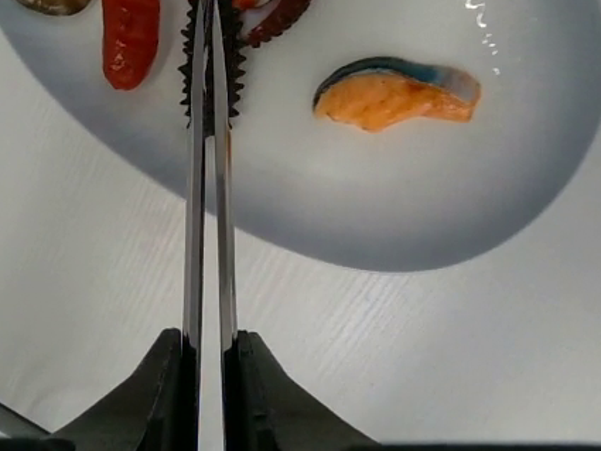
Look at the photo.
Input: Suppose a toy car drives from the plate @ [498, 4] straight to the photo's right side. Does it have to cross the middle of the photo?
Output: No.
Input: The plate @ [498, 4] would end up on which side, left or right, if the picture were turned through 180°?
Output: Left.
